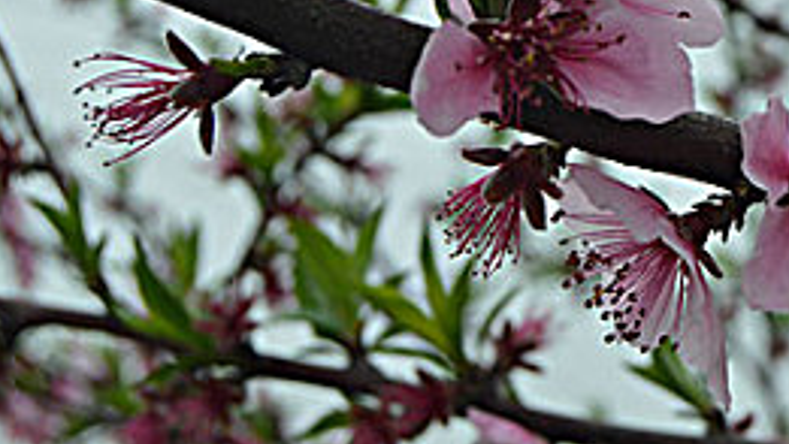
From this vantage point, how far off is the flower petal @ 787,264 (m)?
The flower petal @ 787,264 sits about 0.277 metres away.
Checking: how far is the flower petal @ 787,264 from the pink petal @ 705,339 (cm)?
Roughly 2.2 centimetres in a straight line.
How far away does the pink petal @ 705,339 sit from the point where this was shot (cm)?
The camera is 29.1 centimetres from the pink petal @ 705,339.
